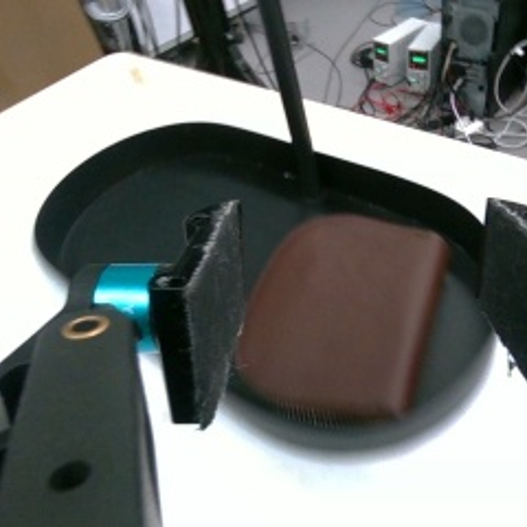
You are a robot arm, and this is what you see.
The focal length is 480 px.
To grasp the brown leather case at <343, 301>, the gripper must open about 9 cm.
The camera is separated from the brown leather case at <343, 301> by 22 cm.
